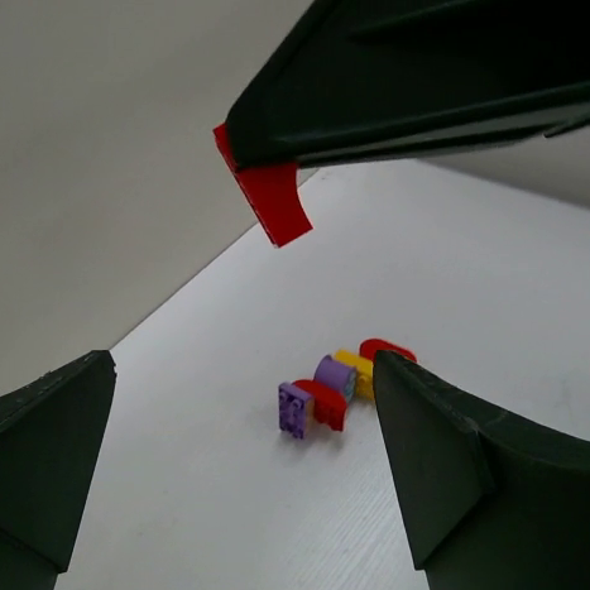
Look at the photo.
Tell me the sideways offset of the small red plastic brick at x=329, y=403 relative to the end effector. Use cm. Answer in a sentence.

Measured left/right from the fingertips, the small red plastic brick at x=329, y=403 sits 7.5 cm to the right.

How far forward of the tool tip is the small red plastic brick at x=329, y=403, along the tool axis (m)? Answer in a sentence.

The approach depth from the fingertips to the small red plastic brick at x=329, y=403 is about 0.148 m.

